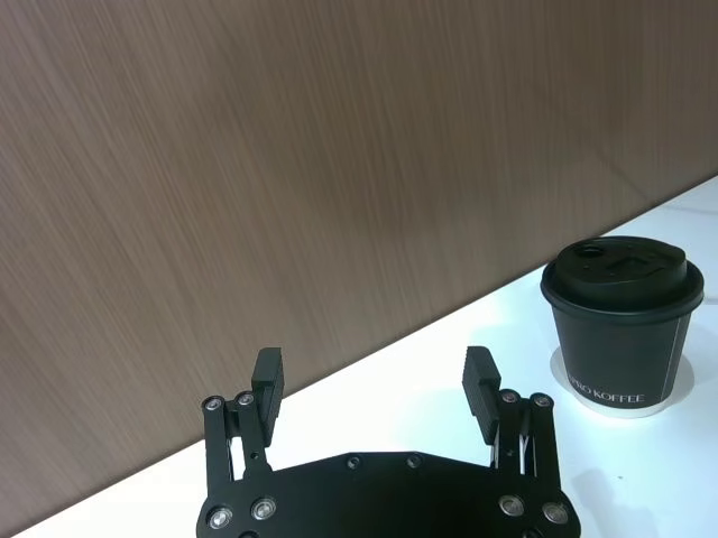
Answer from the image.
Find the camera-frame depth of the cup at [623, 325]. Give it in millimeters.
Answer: around 253 millimeters
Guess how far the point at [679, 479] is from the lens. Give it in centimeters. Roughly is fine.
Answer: around 25 centimeters
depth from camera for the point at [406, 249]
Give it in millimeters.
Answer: around 427 millimeters
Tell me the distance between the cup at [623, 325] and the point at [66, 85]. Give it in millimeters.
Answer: around 372 millimeters
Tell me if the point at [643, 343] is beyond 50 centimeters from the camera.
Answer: no
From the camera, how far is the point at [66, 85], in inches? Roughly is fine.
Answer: around 11 inches
